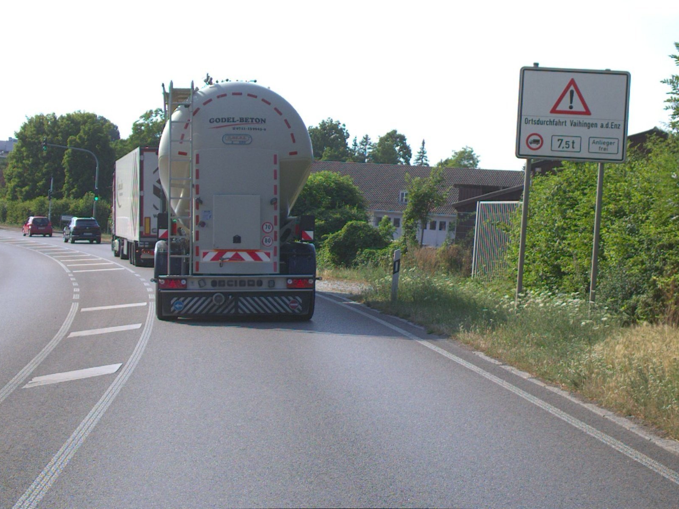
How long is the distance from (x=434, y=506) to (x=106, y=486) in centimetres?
196

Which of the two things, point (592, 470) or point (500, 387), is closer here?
point (592, 470)

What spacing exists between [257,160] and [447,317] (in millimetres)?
3784

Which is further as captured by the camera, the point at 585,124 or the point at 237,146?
the point at 237,146

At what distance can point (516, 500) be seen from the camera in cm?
826

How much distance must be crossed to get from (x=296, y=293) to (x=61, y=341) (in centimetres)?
461

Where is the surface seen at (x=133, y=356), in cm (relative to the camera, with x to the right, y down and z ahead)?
(-239, 117, 1689)

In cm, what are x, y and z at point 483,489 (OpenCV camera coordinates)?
(85, 137, 853)

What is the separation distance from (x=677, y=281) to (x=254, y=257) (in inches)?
253

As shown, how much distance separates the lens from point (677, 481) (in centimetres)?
887

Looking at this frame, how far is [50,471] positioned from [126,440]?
139cm

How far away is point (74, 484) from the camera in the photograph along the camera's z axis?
8554mm

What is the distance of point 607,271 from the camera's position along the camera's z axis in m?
25.1

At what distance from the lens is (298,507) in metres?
7.93

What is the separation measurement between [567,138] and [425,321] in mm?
4403

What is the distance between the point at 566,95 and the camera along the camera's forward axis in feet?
65.5

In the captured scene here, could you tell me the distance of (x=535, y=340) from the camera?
1777 centimetres

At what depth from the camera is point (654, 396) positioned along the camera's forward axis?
38.7ft

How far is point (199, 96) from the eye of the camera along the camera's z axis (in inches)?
932

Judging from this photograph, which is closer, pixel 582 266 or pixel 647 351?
pixel 647 351

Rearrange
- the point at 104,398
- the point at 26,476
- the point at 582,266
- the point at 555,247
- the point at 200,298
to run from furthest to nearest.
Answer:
the point at 555,247
the point at 582,266
the point at 200,298
the point at 104,398
the point at 26,476

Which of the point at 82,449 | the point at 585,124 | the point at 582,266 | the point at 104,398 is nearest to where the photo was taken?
the point at 82,449

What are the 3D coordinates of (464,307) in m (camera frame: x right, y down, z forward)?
(2.12, 0.89, 24.67)
